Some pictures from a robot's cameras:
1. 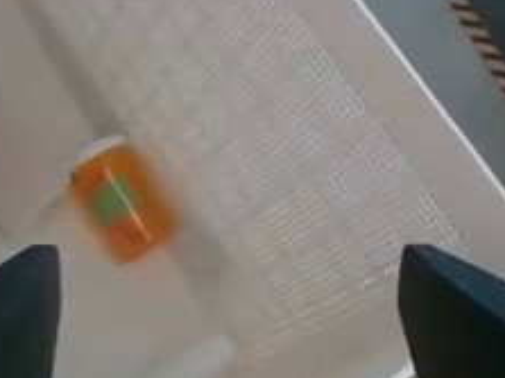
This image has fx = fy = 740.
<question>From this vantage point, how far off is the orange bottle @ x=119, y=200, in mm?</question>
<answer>approx. 429 mm</answer>
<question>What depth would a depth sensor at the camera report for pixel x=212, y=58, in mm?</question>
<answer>approx. 387 mm</answer>
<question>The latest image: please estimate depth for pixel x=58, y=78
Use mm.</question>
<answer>approx. 478 mm</answer>
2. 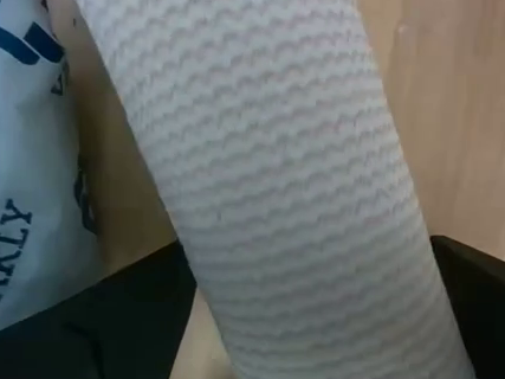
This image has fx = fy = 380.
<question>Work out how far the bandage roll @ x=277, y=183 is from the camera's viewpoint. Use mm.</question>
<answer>approx. 65 mm</answer>
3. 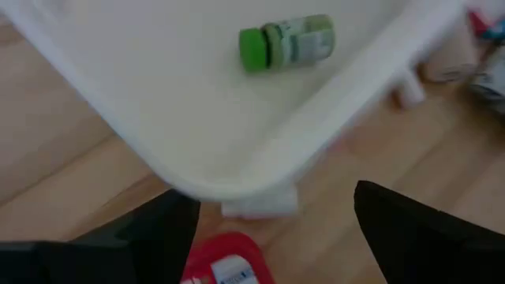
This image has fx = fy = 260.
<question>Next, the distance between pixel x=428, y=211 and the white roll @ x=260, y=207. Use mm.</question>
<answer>approx. 191 mm</answer>
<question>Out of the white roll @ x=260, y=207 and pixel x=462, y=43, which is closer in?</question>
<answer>the white roll @ x=260, y=207</answer>
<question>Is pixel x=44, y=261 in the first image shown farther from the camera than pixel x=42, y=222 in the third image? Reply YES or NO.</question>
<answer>NO</answer>
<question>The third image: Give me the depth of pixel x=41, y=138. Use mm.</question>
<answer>approx. 256 mm</answer>
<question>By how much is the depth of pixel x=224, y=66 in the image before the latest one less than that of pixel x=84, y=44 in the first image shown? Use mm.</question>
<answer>390 mm</answer>
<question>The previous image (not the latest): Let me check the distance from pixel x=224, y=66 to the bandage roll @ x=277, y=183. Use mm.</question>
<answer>approx. 21 mm</answer>
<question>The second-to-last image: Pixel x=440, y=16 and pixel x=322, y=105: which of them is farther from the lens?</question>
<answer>pixel x=440, y=16</answer>
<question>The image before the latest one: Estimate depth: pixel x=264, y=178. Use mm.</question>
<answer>approx. 65 mm</answer>
